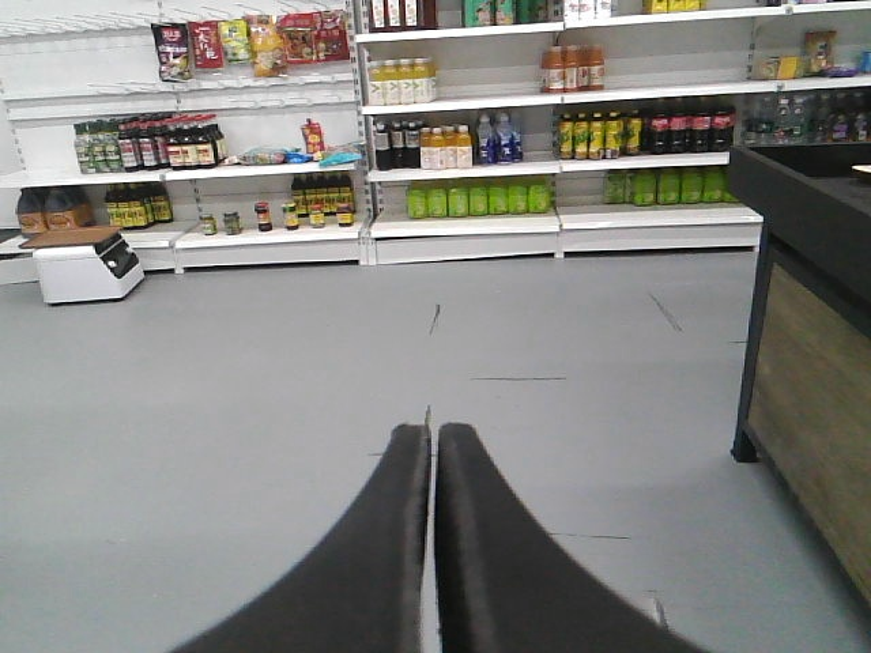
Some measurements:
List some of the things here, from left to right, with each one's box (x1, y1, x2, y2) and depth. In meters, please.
white shelf: [163, 162, 355, 182]; 3.100 m
red snack bag: [189, 20, 225, 69]; 3.195 m
small jar: [200, 214, 218, 235]; 3.295 m
small jar: [223, 211, 242, 235]; 3.232 m
small jar: [254, 201, 272, 231]; 3.242 m
small jar: [282, 201, 299, 230]; 3.249 m
white shelf: [355, 22, 563, 44]; 2.883 m
white shelf: [362, 93, 562, 116]; 2.984 m
white shelf: [367, 158, 561, 182]; 3.054 m
orange bottle: [542, 46, 565, 93]; 3.027 m
white shelf: [558, 203, 762, 230]; 3.175 m
white shelf: [561, 152, 729, 173]; 3.014 m
orange bottle: [563, 45, 581, 93]; 3.017 m
orange bottle: [588, 45, 604, 90]; 3.025 m
green bottle: [603, 170, 626, 204]; 3.333 m
green bottle: [633, 169, 657, 207]; 3.224 m
green bottle: [657, 169, 680, 205]; 3.234 m
green bottle: [680, 167, 704, 204]; 3.200 m

